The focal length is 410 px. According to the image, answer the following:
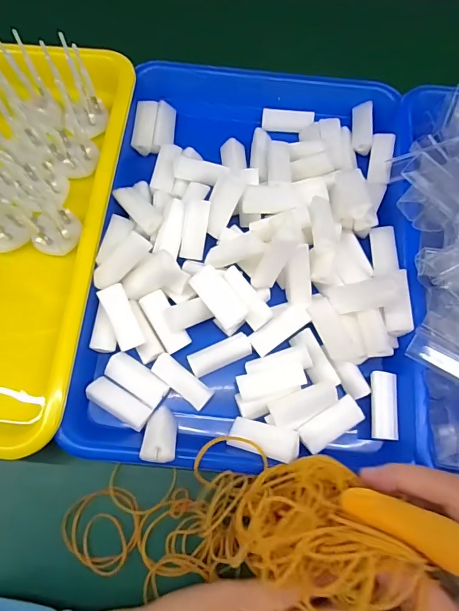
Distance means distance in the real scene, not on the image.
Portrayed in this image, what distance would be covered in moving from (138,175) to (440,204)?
0.243 metres

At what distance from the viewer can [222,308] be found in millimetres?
292

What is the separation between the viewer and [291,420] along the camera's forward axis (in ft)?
0.910

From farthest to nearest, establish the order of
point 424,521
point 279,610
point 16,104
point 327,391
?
point 16,104 > point 327,391 > point 279,610 > point 424,521

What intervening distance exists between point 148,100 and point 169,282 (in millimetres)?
181

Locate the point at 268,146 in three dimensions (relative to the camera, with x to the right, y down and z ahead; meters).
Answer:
(0.032, -0.132, 0.343)

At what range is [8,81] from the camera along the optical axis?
0.334 metres

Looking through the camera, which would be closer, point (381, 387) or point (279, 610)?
point (279, 610)

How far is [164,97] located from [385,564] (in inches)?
14.99

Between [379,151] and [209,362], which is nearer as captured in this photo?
[209,362]

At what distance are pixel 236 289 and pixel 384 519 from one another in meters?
0.163

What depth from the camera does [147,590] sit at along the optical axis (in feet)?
0.869

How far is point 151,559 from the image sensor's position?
0.271m

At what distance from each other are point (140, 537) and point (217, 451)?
76 mm

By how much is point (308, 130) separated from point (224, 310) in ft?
0.633

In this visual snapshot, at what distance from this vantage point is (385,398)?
11.35 inches

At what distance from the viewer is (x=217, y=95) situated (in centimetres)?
38.3

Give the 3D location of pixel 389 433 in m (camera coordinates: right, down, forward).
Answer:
(0.108, 0.087, 0.280)

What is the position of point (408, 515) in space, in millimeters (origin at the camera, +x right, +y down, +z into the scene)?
(86, 101, 199)

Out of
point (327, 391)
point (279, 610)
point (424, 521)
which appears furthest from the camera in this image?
point (327, 391)

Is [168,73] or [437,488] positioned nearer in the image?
[437,488]

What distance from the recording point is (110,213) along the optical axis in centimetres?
31.9

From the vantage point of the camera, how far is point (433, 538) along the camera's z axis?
0.190 metres
